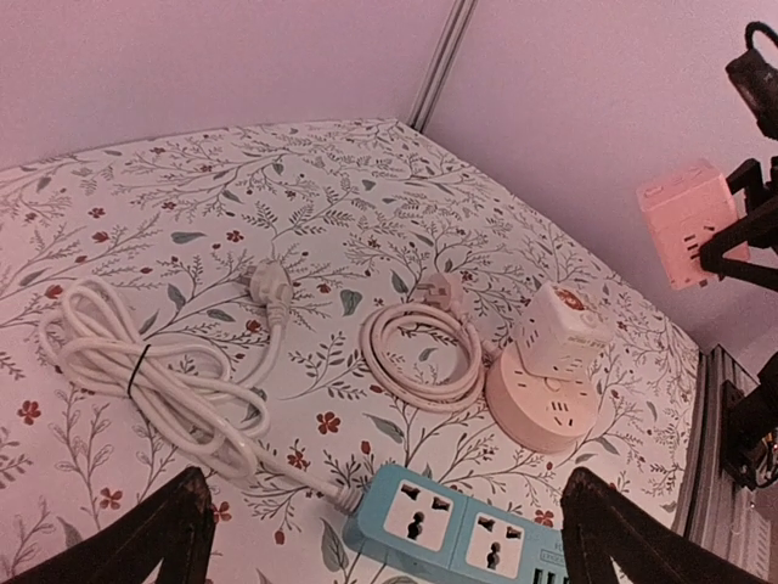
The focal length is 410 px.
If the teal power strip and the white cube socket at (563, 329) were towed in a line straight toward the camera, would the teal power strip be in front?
Yes
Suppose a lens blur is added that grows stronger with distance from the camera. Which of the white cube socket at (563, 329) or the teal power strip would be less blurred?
The teal power strip
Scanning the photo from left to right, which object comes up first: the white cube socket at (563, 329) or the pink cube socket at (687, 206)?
The white cube socket
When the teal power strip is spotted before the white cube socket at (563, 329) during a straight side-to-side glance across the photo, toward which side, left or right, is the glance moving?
Right
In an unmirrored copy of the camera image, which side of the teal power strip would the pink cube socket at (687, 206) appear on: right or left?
Right
